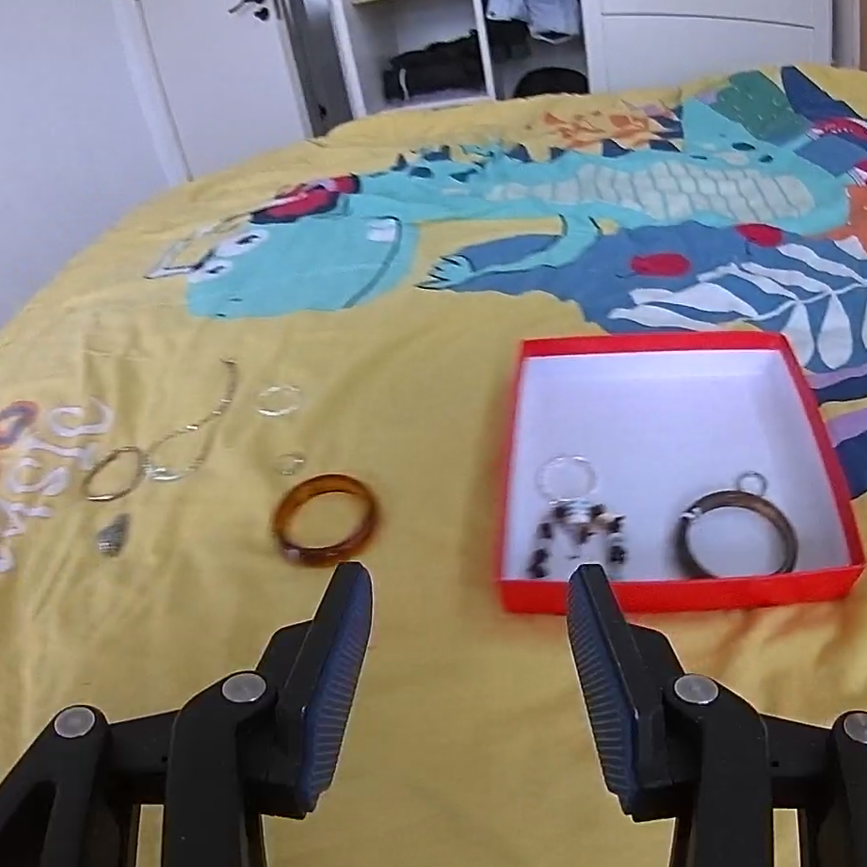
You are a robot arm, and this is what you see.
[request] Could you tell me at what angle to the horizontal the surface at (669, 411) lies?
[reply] 2°
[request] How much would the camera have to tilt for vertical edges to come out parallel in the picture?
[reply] 43°
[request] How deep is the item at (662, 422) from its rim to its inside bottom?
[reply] 2.8 centimetres
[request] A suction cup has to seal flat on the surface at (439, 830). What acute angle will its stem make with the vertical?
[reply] 0°
